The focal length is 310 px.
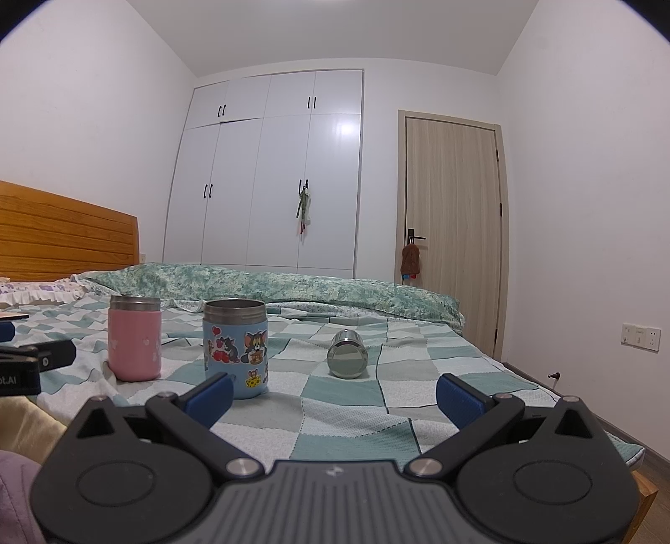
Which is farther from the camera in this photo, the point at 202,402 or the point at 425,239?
the point at 425,239

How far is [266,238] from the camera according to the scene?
244.2cm

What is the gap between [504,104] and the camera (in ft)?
7.054

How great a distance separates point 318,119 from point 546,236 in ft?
6.759

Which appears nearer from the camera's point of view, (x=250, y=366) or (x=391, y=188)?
(x=250, y=366)

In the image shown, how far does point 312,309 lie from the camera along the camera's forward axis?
112.3cm

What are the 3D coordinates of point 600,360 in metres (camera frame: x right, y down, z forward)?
(1.309, 0.278, 1.105)

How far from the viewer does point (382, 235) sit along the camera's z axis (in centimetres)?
235.1

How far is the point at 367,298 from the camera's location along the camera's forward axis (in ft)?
3.817

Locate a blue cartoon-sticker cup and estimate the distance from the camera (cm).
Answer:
(234,349), 34.0 cm

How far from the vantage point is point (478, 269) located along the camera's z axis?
228.4 centimetres

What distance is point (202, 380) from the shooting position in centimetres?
39.3

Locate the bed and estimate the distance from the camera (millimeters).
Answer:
(419,379), 447 millimeters

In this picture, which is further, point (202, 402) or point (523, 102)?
point (523, 102)

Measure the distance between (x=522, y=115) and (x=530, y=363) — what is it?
196.9 centimetres

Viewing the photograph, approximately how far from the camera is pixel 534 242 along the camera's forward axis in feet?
6.217

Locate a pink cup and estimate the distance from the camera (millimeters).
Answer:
(135, 339), 348 millimeters

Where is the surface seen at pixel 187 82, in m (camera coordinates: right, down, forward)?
(-1.570, -2.348, 2.395)

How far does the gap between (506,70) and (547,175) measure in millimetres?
1332

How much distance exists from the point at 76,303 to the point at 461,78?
342.0cm

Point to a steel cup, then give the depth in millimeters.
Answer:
(347,353), 472 millimeters
